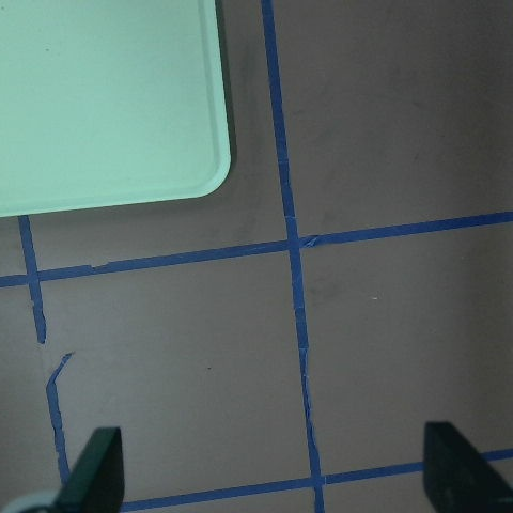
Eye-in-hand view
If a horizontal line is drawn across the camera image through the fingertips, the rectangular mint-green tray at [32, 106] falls above it.
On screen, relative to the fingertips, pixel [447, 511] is lower.
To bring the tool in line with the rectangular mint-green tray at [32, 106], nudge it left.
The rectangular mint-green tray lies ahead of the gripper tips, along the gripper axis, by 29.3 centimetres.
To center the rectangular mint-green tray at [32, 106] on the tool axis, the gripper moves 19.1 centimetres to the left and 16.2 centimetres up.
